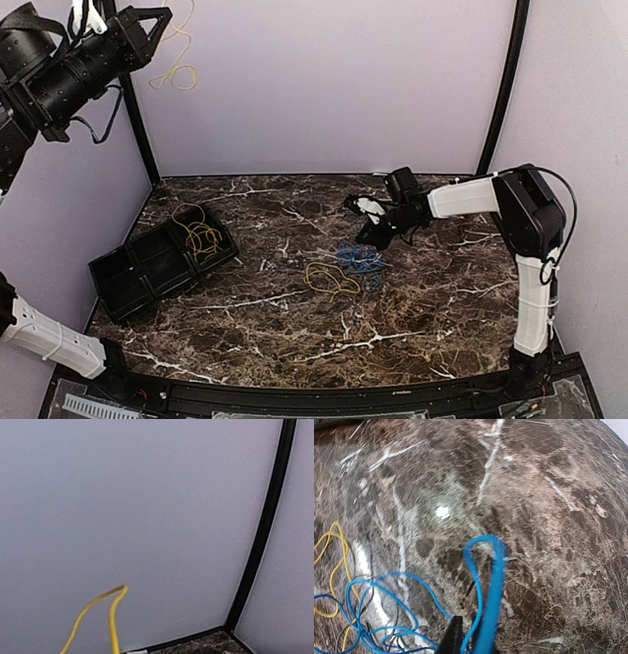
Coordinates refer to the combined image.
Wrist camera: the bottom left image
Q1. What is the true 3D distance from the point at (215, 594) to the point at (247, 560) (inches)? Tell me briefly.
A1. 6.0 inches or so.

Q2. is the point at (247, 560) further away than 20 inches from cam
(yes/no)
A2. Yes.

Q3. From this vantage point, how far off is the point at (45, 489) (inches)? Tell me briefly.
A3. The depth is 22.6 inches.

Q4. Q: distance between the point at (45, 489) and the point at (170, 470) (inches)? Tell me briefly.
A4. Best guess: 11.0 inches.

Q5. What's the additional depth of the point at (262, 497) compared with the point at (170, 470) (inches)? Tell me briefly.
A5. Approximately 8.7 inches.

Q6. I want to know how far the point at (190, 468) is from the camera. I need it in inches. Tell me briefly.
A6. Roughly 29.0 inches.

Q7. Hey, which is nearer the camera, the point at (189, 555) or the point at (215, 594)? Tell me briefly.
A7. Should be the point at (189, 555).

